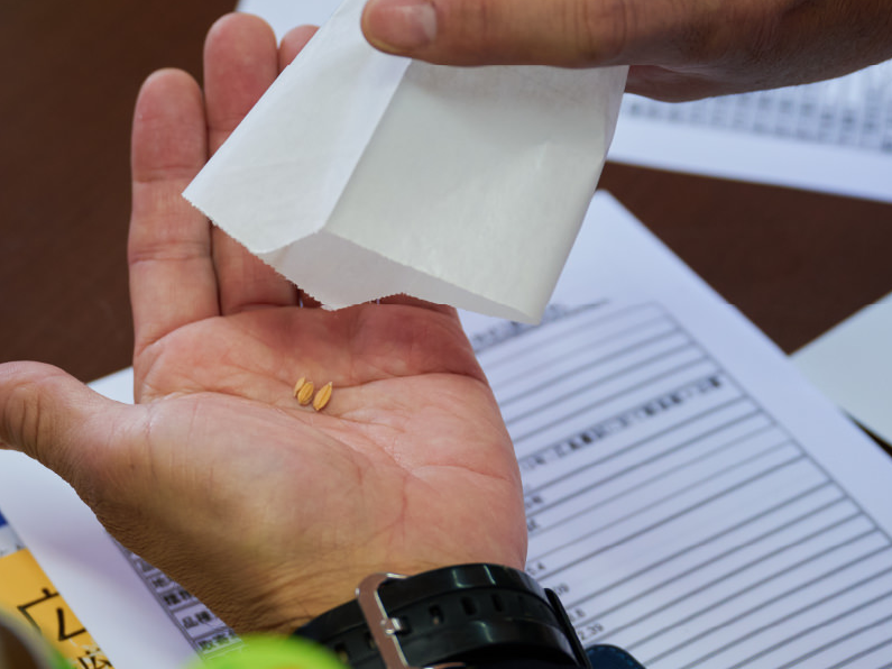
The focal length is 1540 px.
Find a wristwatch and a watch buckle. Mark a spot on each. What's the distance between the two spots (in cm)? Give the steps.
Wristwatch: pixel (446, 623), depth ≈ 36.1 cm
Watch buckle: pixel (391, 632), depth ≈ 36.1 cm
Gap across the image ≈ 1.3 cm
Depth gap = 36.1 − 36.1 = 0.0 cm
Total distance = √(gap across the image² + depth gap²) = √(1.3² + 0.0²) = 1.3 cm
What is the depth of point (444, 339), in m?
0.462
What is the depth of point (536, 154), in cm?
39.9
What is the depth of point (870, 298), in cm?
53.4
